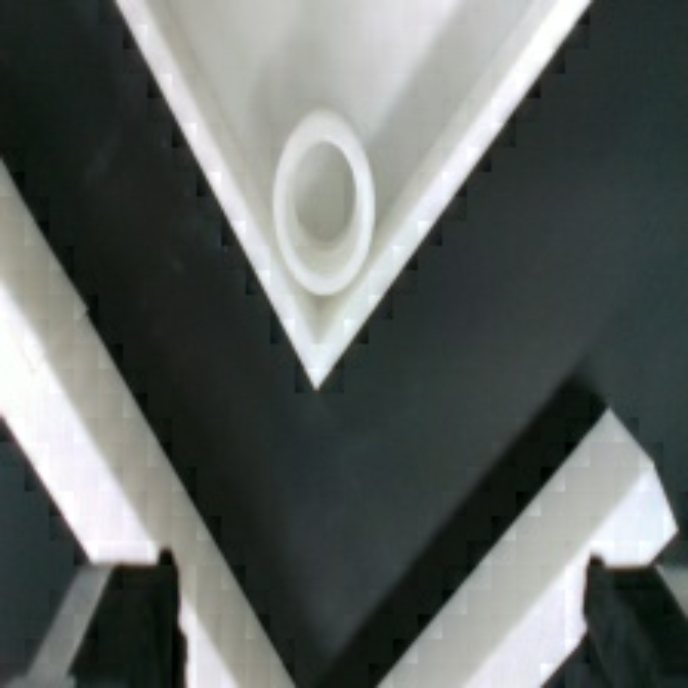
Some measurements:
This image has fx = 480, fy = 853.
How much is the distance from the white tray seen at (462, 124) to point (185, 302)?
0.111 m
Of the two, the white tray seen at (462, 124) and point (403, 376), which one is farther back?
point (403, 376)
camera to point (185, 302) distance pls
0.191 m
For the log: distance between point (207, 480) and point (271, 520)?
0.029 m
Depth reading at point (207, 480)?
0.205 m
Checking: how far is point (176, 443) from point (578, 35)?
0.180 m
